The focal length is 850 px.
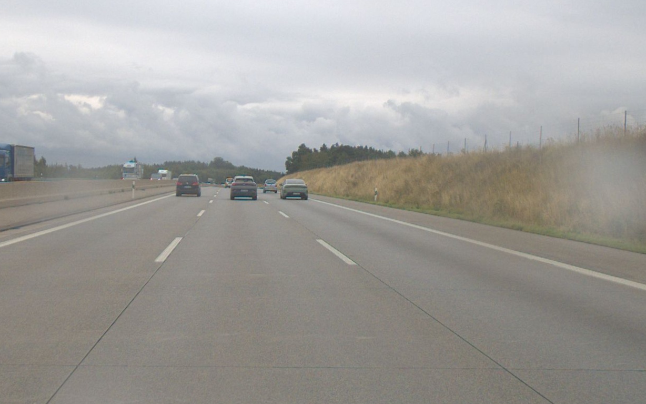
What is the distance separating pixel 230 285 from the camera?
1197 centimetres

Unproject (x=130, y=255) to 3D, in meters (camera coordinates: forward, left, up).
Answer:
(16.16, 3.70, -0.97)

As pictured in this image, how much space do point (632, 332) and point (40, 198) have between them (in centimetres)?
3109

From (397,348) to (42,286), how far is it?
5.83 m

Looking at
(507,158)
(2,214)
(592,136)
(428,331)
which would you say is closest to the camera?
(428,331)

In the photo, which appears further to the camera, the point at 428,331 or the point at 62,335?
the point at 428,331

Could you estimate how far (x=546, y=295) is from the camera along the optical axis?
11.7 meters

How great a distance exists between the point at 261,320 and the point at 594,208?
2474 cm

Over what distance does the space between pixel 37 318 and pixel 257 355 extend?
2.94m

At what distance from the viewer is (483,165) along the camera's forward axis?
173ft

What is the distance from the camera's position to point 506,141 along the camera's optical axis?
54690 mm

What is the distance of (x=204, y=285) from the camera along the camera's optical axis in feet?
39.1

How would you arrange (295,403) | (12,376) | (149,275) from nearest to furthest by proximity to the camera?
1. (295,403)
2. (12,376)
3. (149,275)

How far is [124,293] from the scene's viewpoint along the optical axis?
36.0ft

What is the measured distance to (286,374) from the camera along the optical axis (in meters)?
6.68

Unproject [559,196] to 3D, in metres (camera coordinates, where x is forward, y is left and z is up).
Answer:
(35.96, -9.76, 0.22)

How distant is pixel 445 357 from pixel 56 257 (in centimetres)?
1005

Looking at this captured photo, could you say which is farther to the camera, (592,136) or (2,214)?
(592,136)

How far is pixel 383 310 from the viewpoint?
10.1 meters

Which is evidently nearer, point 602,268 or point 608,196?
point 602,268

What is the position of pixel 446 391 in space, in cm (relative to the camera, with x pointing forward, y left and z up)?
(623, -88, -129)

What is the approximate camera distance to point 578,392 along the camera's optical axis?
643 cm

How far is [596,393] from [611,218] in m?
24.3
